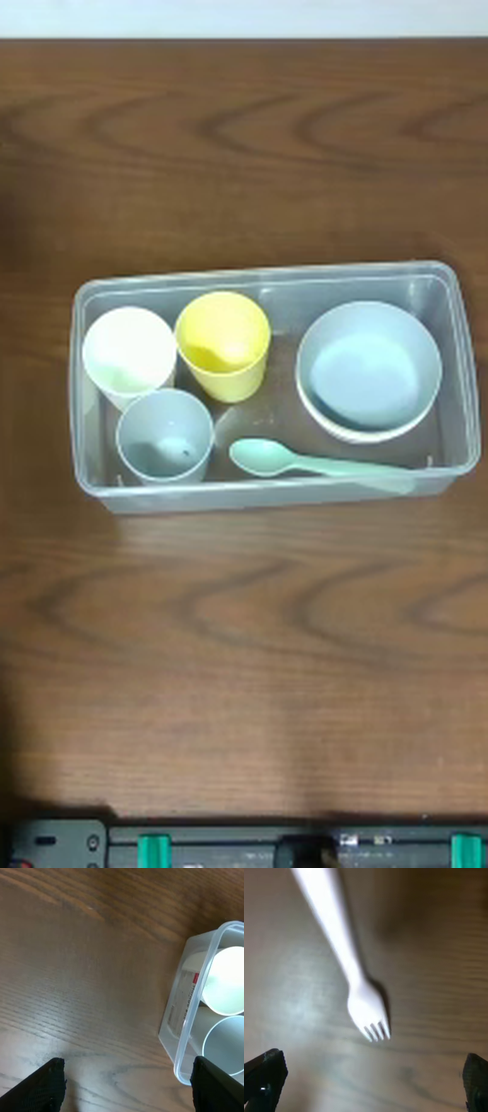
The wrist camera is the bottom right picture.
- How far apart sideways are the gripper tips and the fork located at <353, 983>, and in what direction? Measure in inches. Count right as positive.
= -0.6
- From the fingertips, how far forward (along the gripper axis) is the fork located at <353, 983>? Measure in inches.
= 3.2
